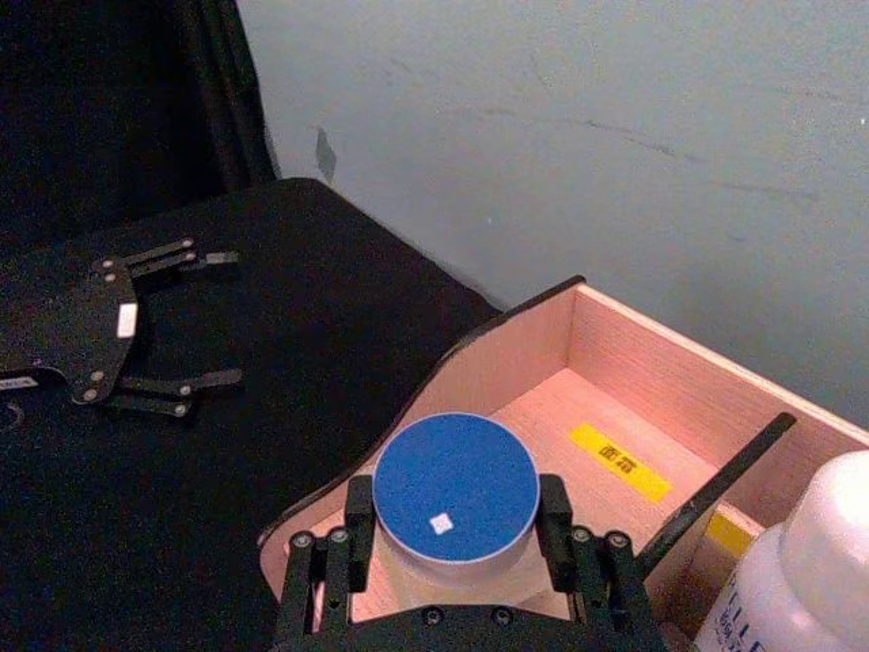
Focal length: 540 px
In this image, the depth of the rounded cap at x=824, y=535 is roughly 10.4 centimetres.
The distance from the camera to the blue lid at x=456, y=485 is 14.9 centimetres.
The real-world width of the blue lid at x=456, y=485 is close to 4.6 centimetres.
